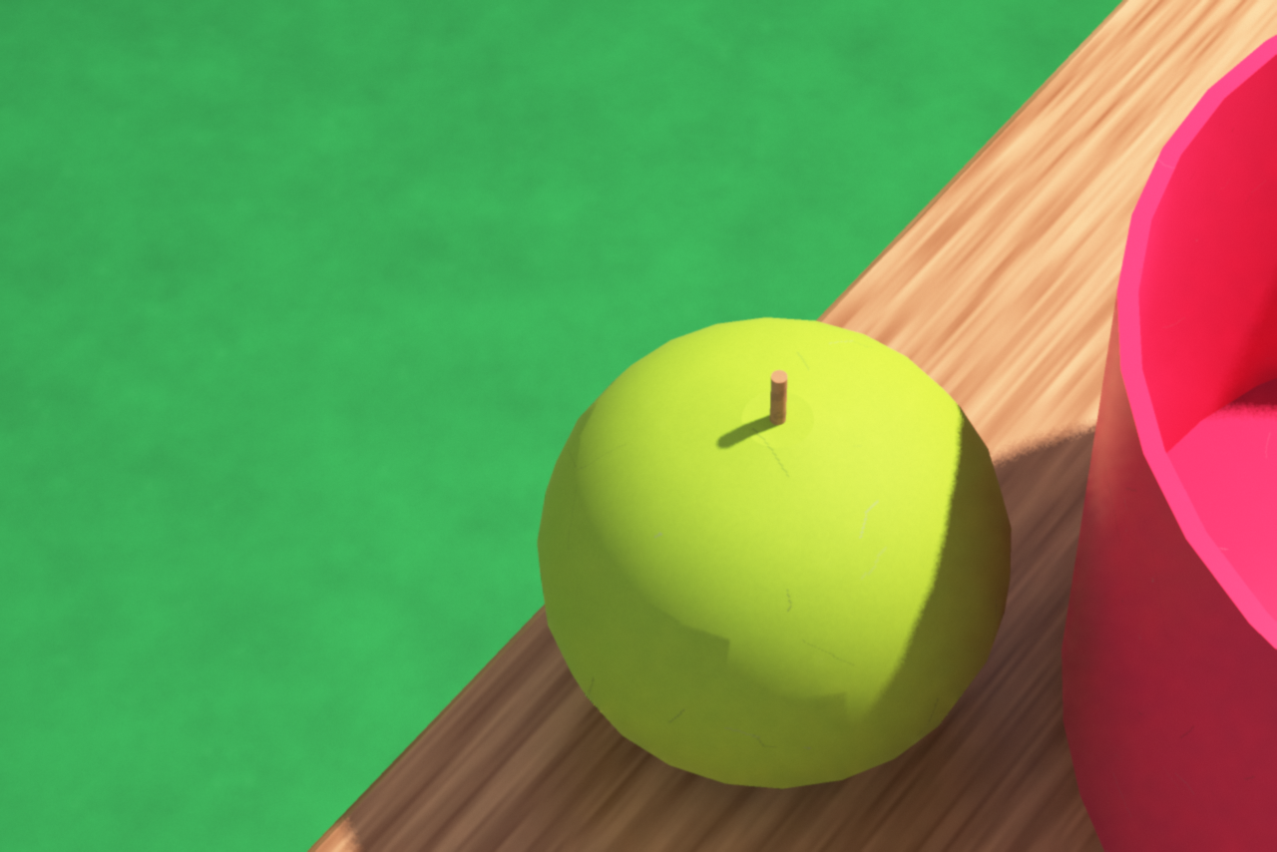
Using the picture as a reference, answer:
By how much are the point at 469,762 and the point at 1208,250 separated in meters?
0.150

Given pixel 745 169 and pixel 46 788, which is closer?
pixel 46 788

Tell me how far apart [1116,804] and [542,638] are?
0.104m

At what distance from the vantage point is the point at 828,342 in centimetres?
38.8

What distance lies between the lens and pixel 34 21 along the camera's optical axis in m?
1.568

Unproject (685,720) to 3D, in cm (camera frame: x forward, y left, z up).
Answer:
(37.6, -0.7, -4.5)

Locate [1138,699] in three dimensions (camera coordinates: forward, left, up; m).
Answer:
(0.367, -0.074, -0.041)

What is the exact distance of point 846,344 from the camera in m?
0.389

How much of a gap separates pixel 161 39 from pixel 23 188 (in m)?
0.143

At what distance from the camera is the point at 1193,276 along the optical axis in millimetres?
410

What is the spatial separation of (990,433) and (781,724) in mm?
107

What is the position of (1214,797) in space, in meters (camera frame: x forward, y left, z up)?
(0.353, -0.082, -0.053)

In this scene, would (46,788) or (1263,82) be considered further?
(46,788)

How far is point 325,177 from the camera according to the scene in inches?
58.20

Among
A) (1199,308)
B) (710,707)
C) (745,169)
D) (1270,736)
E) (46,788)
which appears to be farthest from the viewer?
(745,169)

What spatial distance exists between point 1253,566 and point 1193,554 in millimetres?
113

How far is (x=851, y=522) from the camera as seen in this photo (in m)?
0.366

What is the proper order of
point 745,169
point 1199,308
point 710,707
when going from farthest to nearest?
point 745,169 > point 1199,308 > point 710,707

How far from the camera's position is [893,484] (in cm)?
37.0

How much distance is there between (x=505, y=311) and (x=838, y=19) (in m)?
0.310

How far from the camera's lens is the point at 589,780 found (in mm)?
416

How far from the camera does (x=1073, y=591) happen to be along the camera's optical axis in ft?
1.342
